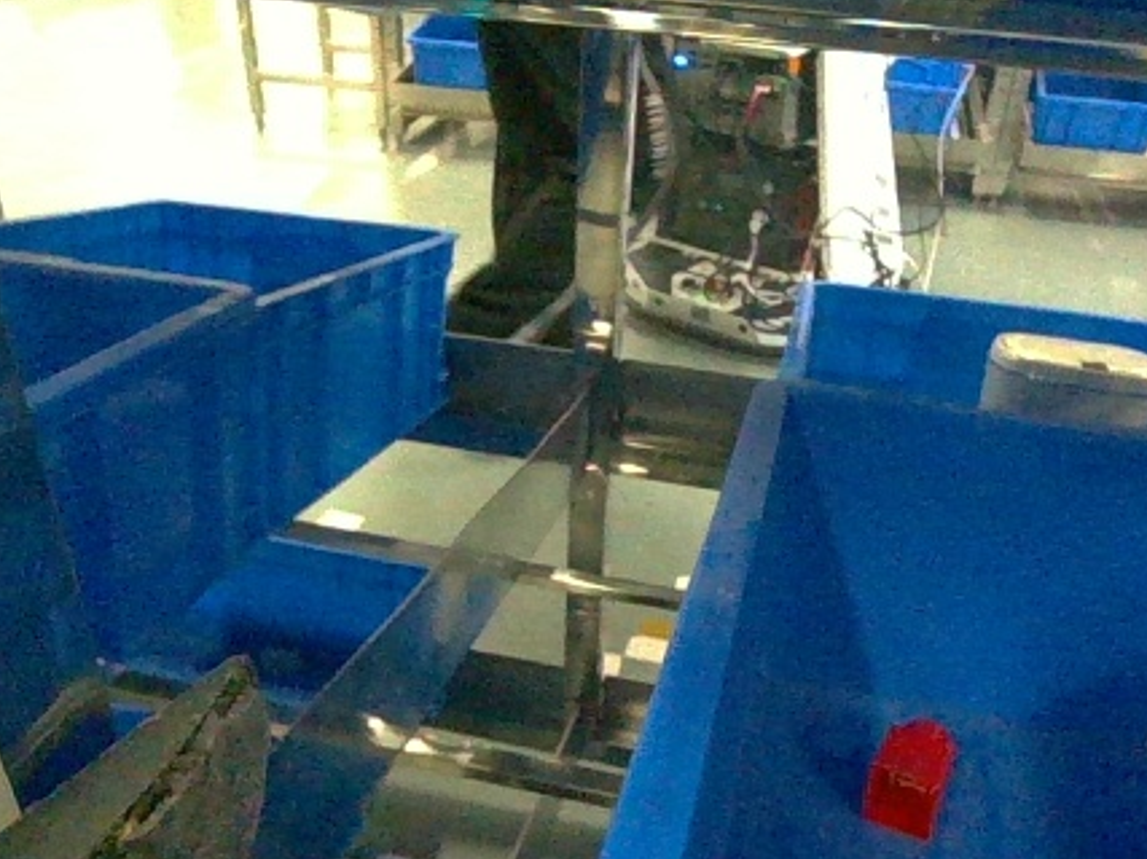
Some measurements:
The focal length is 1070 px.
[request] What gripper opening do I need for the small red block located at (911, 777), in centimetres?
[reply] 3.4 cm
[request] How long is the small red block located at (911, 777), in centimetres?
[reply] 5.7 cm
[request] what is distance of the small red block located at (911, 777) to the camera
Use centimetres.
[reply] 48.2 cm
